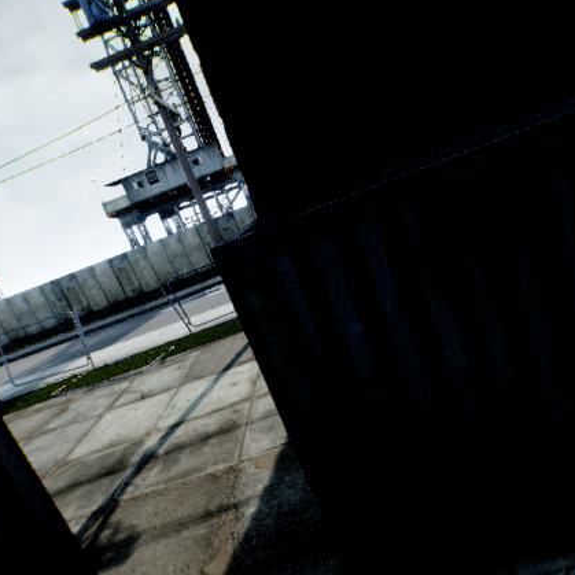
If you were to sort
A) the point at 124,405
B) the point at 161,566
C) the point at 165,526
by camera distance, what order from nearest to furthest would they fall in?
the point at 161,566 < the point at 165,526 < the point at 124,405

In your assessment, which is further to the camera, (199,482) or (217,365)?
(217,365)

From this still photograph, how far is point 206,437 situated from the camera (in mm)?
7164

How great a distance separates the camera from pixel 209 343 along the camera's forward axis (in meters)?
12.9

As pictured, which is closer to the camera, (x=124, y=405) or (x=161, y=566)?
(x=161, y=566)

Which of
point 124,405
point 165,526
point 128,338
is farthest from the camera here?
point 128,338

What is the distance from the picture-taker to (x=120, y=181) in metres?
31.6

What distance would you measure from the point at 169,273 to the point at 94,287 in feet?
16.6

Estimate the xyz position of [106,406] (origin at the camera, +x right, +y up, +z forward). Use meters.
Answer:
(-4.42, -2.96, 10.72)

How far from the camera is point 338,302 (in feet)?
9.49

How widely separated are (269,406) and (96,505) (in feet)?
9.65

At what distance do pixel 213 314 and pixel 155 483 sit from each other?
10.6 meters

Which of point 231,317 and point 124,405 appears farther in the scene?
point 231,317

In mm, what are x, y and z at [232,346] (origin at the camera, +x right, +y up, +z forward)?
(-1452, -1619, 11705)

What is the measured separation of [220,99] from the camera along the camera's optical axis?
514cm

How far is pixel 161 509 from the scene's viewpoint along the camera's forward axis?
18.5ft

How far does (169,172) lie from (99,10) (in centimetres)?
2139

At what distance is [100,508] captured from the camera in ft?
20.4

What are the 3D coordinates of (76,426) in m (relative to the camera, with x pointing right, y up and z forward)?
(-4.90, -3.26, 10.17)

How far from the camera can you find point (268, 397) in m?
7.76

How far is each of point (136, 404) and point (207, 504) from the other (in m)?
5.32

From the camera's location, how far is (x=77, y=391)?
43.2 ft

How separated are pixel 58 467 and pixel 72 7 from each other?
999 centimetres
